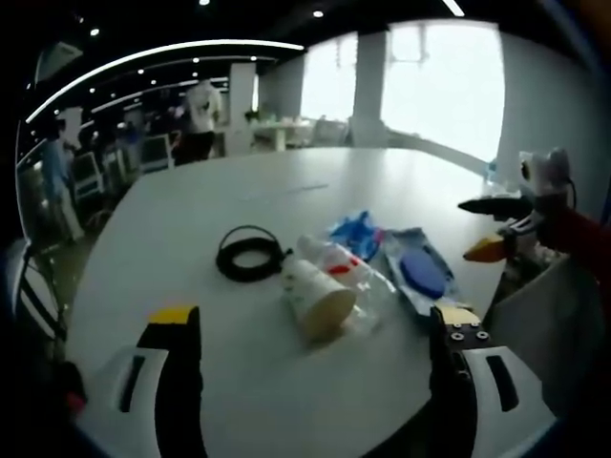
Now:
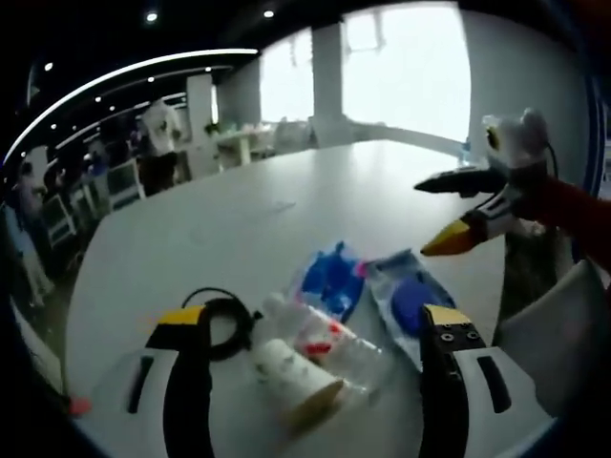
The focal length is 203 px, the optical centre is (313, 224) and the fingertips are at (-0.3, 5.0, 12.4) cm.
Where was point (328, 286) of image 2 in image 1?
[351, 241]
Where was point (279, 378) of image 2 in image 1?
[305, 280]
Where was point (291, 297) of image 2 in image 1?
[321, 239]
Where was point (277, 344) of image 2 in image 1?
[305, 263]
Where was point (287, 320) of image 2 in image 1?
[316, 251]
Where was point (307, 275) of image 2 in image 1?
[334, 231]
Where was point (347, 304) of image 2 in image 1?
[365, 255]
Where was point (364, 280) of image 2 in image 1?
[380, 243]
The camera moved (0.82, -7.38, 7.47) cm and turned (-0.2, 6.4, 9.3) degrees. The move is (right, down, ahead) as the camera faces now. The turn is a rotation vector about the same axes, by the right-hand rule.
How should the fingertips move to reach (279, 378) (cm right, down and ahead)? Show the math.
Same point in image 1: (305, 280)
Lens distortion: too large to triangulate
Depth by eye ≈ 14.2 cm
Right of the camera ≈ -3.1 cm
Down from the camera ≈ 13.9 cm
Offset = (right, down, depth) − fingertips = (-3.1, 13.9, 14.2) − (-0.3, 5.0, 12.4) = (-2.8, 8.9, 1.8) cm
Would closing now pinch that exact spot? no
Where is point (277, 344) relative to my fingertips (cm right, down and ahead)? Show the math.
Same point in image 1: (305, 263)
Lens distortion: too large to triangulate
Depth by eye ≈ 18.0 cm
Right of the camera ≈ -3.8 cm
Down from the camera ≈ 12.4 cm
Offset = (right, down, depth) − fingertips = (-3.8, 12.4, 18.0) − (-0.3, 5.0, 12.4) = (-3.5, 7.4, 5.6) cm
Would closing now pinch that exact spot? no
